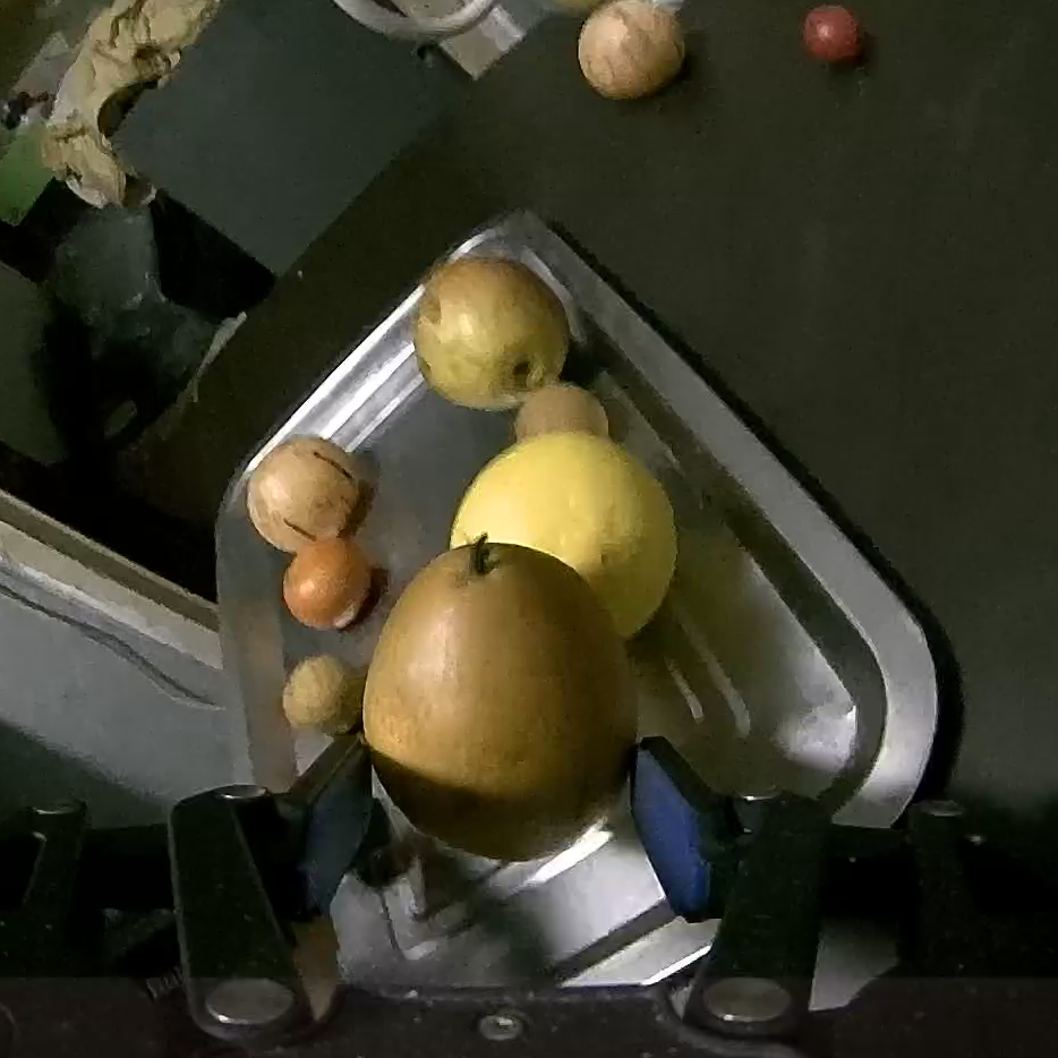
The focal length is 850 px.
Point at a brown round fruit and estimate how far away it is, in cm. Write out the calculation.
Location: (500, 684)
Opposite edges: (459, 848), (545, 555)
Span in the image = √((545 - 459)² + (848 - 555)²) = 305 px
Actual span ≈ 4.9 cm
Distance from the camera = focal length × actual span / span in the image = 850 × 4.9 / 305 = 13.7 cm
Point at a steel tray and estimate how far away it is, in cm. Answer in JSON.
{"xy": [783, 664], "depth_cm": 19.3}
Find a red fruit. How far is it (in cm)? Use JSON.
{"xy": [833, 35], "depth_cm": 26.0}
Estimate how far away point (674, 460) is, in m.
0.244
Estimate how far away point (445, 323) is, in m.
0.268
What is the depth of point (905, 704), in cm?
15.6
